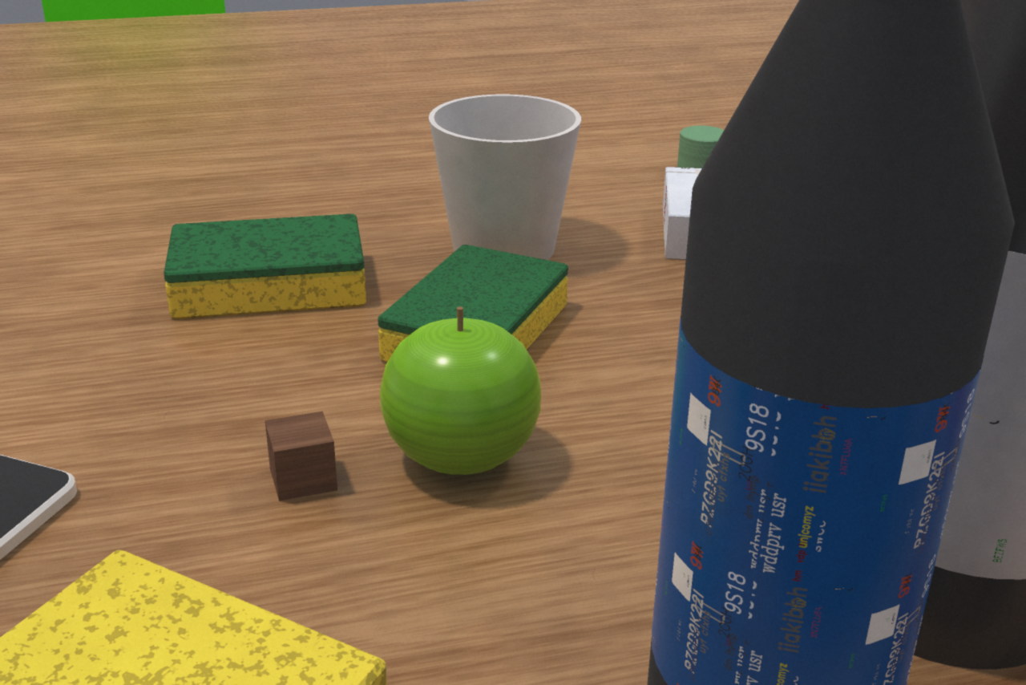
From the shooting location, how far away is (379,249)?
708mm

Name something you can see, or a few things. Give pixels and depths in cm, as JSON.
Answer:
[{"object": "cup", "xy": [505, 175], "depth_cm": 64.6}, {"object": "sponge", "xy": [482, 294], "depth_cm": 59.9}]

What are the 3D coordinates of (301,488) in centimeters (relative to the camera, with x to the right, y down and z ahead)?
(-8.7, 6.1, 48.7)

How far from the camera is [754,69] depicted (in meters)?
1.06

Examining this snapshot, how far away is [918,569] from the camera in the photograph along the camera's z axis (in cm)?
30.5

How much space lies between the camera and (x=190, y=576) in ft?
1.46

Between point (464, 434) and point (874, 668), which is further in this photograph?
point (464, 434)

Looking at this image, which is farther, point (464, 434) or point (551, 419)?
point (551, 419)

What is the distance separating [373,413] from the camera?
546mm

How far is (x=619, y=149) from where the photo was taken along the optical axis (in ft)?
2.85

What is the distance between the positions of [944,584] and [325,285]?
35.8 centimetres

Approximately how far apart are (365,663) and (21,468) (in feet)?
0.72

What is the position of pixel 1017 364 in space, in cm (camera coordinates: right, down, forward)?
(15.0, 0.7, 35.1)

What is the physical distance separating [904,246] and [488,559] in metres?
0.25

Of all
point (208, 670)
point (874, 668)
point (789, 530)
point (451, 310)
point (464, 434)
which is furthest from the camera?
point (451, 310)

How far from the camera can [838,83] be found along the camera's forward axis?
0.831 feet

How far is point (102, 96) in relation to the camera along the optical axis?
967 millimetres

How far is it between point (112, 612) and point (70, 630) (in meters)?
0.01
